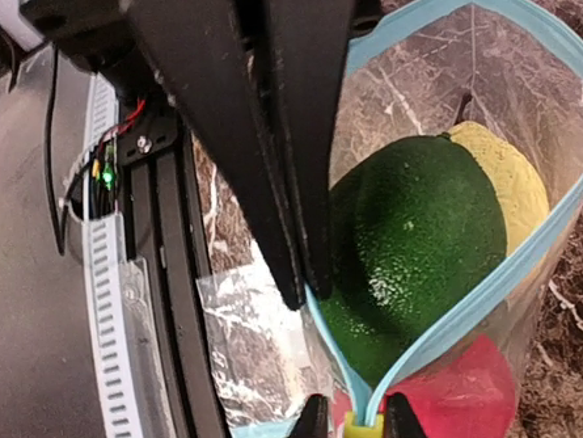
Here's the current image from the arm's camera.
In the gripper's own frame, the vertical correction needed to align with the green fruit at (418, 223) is 2.9 cm up.
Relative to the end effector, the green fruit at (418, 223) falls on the right.
